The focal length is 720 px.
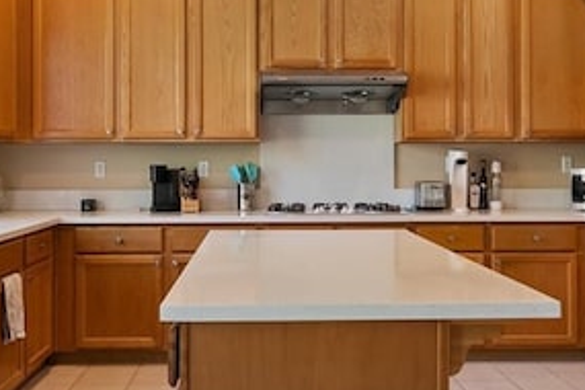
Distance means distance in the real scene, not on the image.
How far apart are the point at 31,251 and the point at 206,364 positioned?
7.83 ft

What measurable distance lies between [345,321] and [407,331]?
14cm

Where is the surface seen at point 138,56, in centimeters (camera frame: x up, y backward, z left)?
(84, -433, 93)

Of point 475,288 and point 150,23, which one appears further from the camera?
point 150,23

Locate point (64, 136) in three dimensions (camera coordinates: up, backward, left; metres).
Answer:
(0.36, -4.37, 1.38)

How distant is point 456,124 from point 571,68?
79 cm

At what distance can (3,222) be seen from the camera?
371 cm

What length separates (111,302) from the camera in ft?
13.5

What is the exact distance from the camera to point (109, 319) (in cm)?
413

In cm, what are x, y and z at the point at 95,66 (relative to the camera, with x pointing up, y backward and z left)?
(78, -434, 119)

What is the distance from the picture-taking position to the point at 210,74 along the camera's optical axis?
4.34m

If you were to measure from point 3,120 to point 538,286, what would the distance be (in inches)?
125

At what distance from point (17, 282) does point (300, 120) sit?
79.6 inches

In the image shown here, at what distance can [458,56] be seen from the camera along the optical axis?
172 inches

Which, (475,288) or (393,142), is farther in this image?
(393,142)

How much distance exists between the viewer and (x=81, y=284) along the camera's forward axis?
4.11 m

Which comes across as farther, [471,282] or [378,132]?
[378,132]

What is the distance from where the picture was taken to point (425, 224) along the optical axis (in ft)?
13.5

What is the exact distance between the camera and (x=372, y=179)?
4.71 m

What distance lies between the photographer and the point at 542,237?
4148mm

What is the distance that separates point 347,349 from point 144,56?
10.3ft
